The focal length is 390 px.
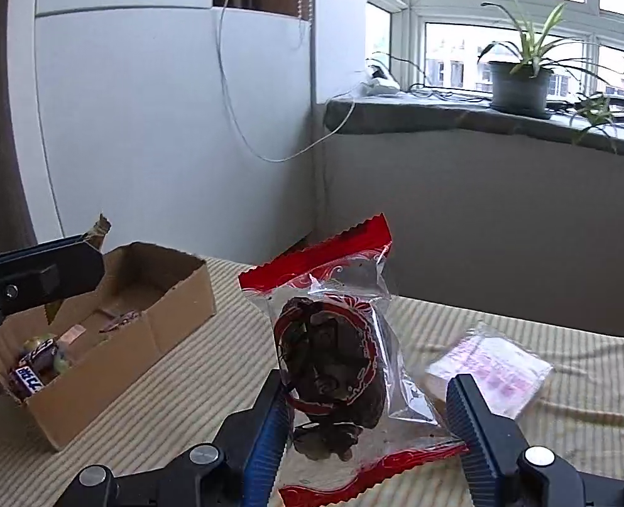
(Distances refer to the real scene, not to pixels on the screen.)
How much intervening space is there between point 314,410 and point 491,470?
1.94 inches

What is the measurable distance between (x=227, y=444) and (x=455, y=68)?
62.09 inches

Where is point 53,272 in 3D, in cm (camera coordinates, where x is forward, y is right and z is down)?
(11.7, -9.4, 0.5)

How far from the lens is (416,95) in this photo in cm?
98.2

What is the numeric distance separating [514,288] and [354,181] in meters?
0.431

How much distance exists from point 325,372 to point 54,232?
436 mm

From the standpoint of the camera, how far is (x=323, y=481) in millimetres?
91

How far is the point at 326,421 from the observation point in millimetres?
97

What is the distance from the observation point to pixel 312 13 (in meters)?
0.754

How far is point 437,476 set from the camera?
230mm

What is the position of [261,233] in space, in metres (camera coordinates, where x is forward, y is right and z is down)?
(0.797, -0.105, -0.042)

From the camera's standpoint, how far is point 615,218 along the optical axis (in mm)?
591

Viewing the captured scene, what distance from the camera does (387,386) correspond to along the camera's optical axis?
0.099 m

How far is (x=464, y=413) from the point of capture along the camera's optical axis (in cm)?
8.9

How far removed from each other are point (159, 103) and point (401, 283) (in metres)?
0.658

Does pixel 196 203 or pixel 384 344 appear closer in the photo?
pixel 384 344

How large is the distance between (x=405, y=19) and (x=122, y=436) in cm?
155.6

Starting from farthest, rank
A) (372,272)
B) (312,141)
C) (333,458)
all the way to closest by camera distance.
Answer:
(312,141)
(372,272)
(333,458)

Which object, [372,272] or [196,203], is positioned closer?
[372,272]

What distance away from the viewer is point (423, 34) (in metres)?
1.317

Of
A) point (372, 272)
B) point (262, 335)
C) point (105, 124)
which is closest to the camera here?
point (372, 272)

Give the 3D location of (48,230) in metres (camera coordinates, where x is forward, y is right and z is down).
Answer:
(0.385, -0.318, -0.034)

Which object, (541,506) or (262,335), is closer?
(541,506)
